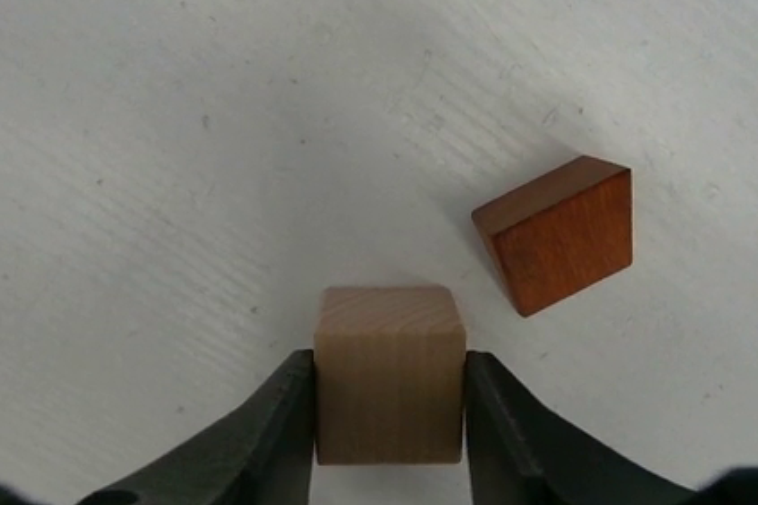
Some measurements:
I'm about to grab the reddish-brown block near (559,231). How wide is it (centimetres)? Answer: Approx. 3.0 centimeters
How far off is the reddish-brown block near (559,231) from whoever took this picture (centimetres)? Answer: Approx. 14.1 centimeters
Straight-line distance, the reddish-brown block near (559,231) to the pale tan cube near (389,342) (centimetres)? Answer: Approx. 4.1 centimeters
